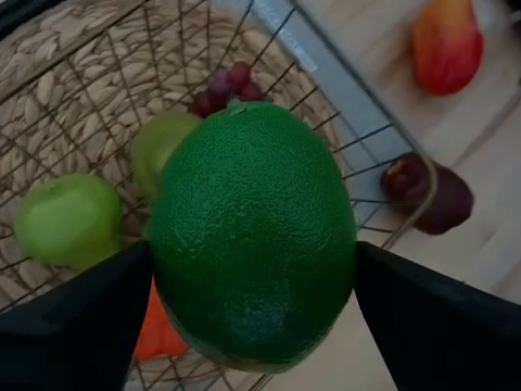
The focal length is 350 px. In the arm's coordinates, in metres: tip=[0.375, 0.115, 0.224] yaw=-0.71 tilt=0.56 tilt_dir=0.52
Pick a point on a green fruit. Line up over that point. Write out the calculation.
Green fruit: at (253, 224)
Where the gripper would land: (255, 260)
Gap right in the image ≈ -0.008 m
Gap up in the image ≈ 0.009 m
Image right, in the arm's axes = (cos(yaw), sin(yaw)) = (cos(-0.71), sin(-0.71)) = (0.758, -0.652)
Image up, in the arm's axes = (-sin(yaw), cos(yaw)) = (0.652, 0.758)
Move = gap right · image right + gap up · image up = -0.008 · (0.758, -0.652) + 0.009 · (0.652, 0.758) = (0.000, 0.012) m
Target = tip + move = (0.375, 0.115) + (0.000, 0.012) = (0.375, 0.127) m
Distance to move = √(0.000² + 0.012²) = 0.012 m
Already lined up (within 0.02 m)? 0.012 < 0.02, so yes
